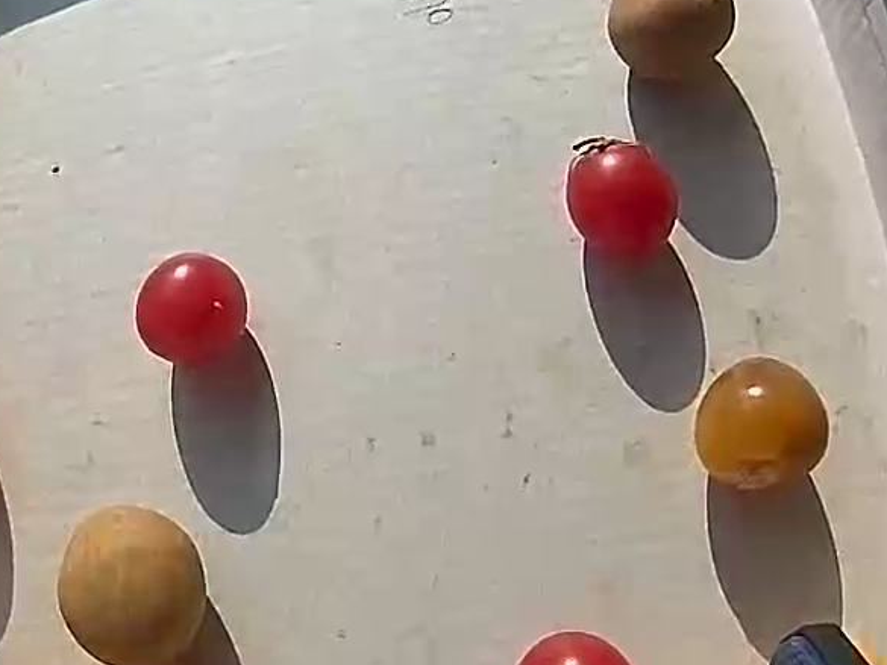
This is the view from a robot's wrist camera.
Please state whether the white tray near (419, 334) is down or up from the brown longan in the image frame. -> up
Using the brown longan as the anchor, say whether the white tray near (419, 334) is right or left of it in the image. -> right
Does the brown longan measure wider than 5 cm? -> no
